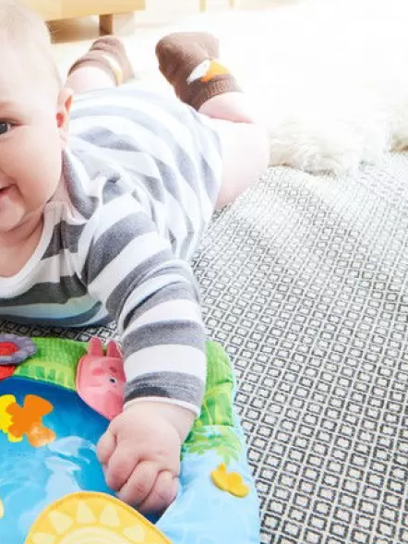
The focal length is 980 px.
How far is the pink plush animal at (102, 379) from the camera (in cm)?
85.8
